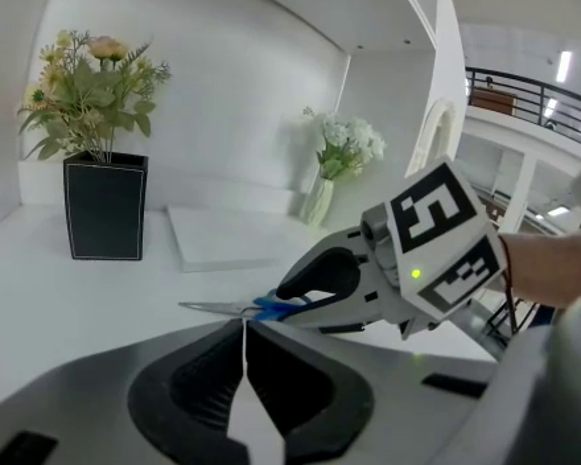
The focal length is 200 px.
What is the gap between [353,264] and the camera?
0.646 feet

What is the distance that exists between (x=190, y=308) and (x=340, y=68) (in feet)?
2.155

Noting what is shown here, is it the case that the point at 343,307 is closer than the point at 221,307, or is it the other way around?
the point at 343,307

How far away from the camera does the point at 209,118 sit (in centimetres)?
33.4

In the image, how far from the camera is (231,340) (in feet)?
0.286

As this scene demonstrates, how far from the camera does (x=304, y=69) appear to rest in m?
0.409

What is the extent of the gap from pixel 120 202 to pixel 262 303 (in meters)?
0.191

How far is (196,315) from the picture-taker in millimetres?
174

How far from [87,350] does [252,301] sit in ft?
0.554

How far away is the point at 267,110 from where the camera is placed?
405mm

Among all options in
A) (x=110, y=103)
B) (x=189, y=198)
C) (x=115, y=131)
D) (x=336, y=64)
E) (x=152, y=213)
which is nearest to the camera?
(x=110, y=103)

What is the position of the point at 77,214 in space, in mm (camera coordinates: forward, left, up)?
(131, 215, 16)

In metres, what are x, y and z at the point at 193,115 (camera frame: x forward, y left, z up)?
(0.311, 0.175, 0.225)

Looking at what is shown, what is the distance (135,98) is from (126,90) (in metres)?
0.029

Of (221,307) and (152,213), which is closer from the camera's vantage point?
(221,307)

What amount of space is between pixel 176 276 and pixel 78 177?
15.4 cm

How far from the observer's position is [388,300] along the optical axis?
14.7 cm

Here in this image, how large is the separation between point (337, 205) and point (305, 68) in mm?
358

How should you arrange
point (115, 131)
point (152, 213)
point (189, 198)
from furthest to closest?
point (189, 198) → point (152, 213) → point (115, 131)

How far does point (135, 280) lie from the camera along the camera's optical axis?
17.2 centimetres

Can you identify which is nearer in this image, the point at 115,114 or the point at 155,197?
the point at 115,114

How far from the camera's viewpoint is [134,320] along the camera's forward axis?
135 mm

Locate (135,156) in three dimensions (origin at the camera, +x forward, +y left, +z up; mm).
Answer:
(203, 203, 103)
